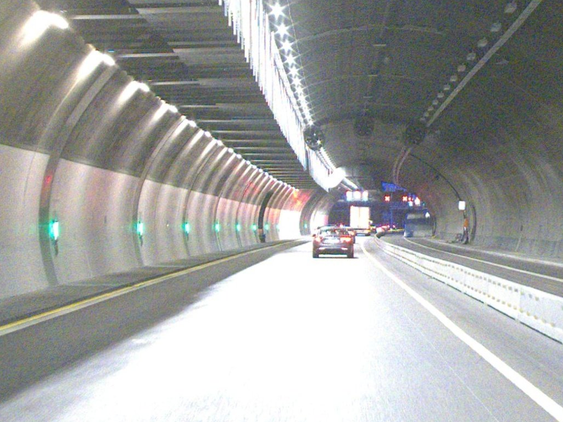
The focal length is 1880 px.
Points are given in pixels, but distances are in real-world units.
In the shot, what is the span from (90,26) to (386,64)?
43.5 metres

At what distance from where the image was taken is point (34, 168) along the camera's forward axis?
1534 inches

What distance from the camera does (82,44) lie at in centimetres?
3648

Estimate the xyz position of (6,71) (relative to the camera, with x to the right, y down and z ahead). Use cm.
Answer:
(-464, -235, 3198)

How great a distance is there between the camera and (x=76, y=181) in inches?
1782

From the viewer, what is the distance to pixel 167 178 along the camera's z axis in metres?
66.4

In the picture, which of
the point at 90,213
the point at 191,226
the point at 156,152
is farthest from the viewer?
the point at 191,226

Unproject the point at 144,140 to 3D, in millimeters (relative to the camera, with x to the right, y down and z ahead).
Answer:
(-4003, -2050, 55400)

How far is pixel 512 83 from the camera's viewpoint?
7462 cm

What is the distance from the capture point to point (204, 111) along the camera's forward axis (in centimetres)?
6236

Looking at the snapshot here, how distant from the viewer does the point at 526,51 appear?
63.1 meters

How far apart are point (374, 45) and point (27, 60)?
3842cm

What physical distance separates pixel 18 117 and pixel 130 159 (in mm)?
19059

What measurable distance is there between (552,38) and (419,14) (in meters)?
4.89

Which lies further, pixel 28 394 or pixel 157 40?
pixel 157 40

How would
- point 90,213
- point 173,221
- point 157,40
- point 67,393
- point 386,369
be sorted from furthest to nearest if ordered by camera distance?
point 173,221
point 90,213
point 157,40
point 386,369
point 67,393

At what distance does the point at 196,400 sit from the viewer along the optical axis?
15.9 metres

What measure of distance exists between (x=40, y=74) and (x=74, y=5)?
3.20 metres

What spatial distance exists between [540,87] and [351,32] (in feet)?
29.4

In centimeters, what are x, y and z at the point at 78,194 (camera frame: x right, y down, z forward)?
(-491, -40, 4571)

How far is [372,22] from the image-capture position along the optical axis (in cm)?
6372

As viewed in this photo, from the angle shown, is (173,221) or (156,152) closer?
(156,152)

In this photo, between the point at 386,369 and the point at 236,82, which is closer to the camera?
the point at 386,369
